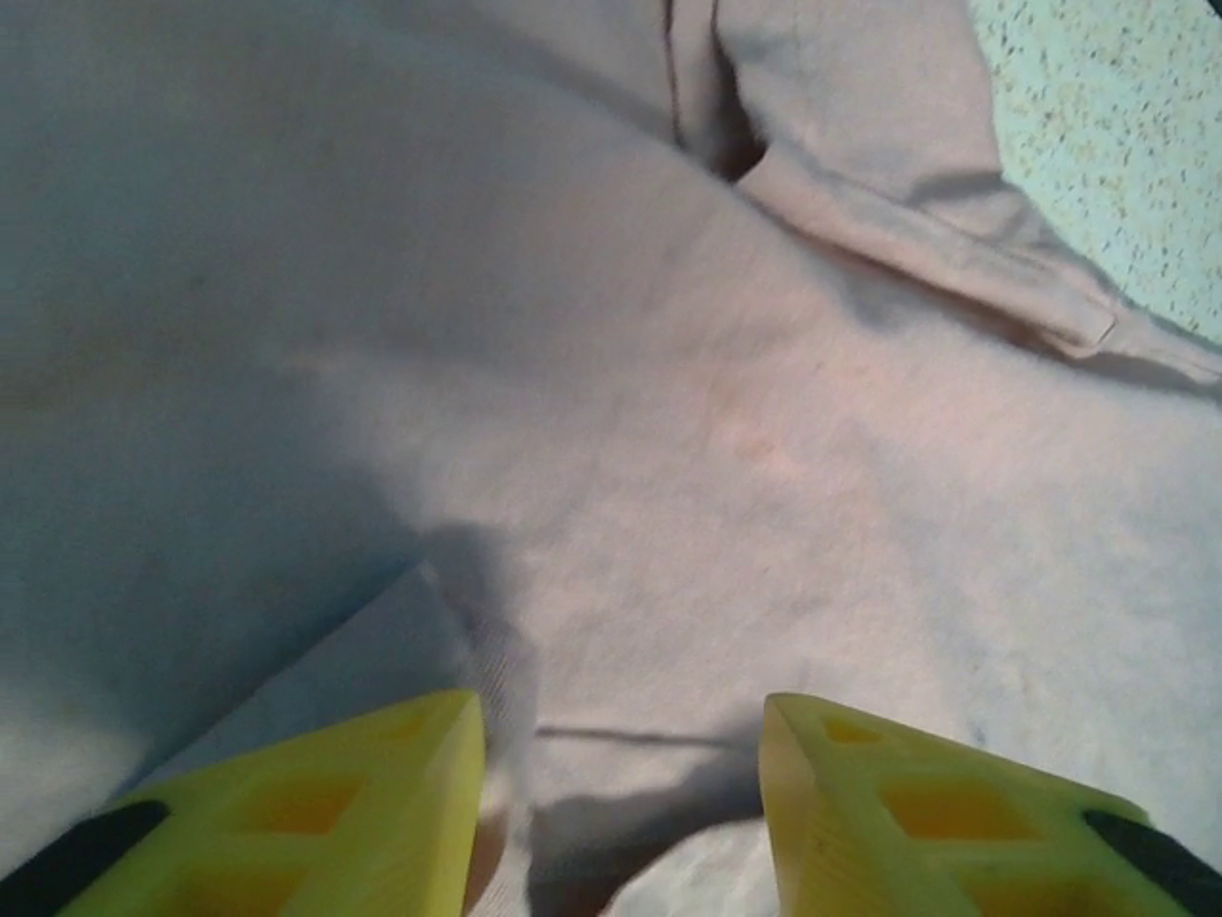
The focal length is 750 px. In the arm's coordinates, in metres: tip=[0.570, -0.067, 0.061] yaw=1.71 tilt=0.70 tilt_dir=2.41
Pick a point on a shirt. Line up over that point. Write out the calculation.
Shirt: at (764, 383)
Spot straight below the gripper: (509, 658)
Error right in the picture: about 0.059 m
Error up in the picture: about 0.047 m
Picture right, in the arm's axes = (cos(yaw), sin(yaw)) = (cos(1.71), sin(1.71)) = (-0.139, 0.990)
Picture up, in the arm's axes = (-sin(yaw), cos(yaw)) = (-0.990, -0.139)
Move = error right * picture right + error up * picture up = 0.059 * (-0.139, 0.990) + 0.047 * (-0.990, -0.139) = (-0.055, 0.052) m
New position = tip + move = (0.570, -0.067) + (-0.055, 0.052) = (0.515, -0.015) m
Length of the move = sqrt((-0.055)^2 + 0.052^2) = 0.076 m
Lined up before the move (within 0.02 m)? 0.076 >= 0.02, so no
